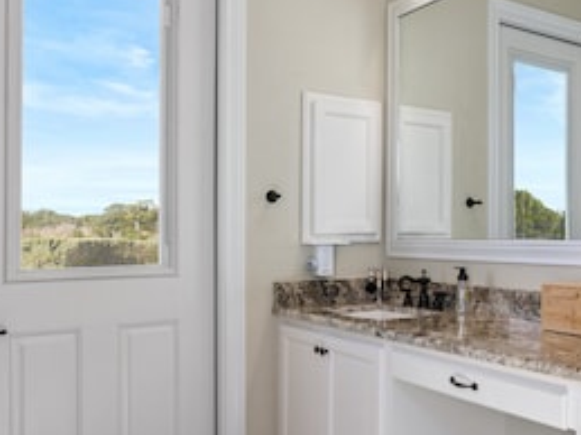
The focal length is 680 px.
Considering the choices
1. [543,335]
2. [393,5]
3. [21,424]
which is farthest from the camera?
[393,5]

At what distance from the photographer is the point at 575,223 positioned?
6.92 feet

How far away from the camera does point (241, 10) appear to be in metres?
2.76

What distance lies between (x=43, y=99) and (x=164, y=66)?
1.44ft

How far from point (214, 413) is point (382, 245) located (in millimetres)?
998

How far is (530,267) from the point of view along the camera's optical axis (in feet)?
7.48

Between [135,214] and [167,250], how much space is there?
0.17 meters

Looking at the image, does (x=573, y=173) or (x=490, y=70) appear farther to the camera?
(x=490, y=70)

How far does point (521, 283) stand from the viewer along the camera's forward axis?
2.32 m

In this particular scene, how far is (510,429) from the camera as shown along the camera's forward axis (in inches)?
90.6

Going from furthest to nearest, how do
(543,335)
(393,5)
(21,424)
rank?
(393,5), (21,424), (543,335)

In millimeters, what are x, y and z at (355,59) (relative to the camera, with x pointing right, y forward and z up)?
(301, 3014, 690)

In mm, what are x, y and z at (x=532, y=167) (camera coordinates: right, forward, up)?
(858, 2309, 179)

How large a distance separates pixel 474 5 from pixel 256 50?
2.85 feet

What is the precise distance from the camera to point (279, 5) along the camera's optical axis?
9.37 ft

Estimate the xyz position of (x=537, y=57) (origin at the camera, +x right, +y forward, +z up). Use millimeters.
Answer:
(861, 2282, 559)

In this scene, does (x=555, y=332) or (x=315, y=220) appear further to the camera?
(x=315, y=220)

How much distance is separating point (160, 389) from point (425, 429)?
3.43 feet

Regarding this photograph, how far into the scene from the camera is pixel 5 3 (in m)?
2.48

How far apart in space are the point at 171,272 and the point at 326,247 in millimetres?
628

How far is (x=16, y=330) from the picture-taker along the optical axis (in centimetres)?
246

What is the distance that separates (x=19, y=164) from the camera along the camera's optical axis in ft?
8.18

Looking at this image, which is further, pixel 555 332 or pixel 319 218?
pixel 319 218
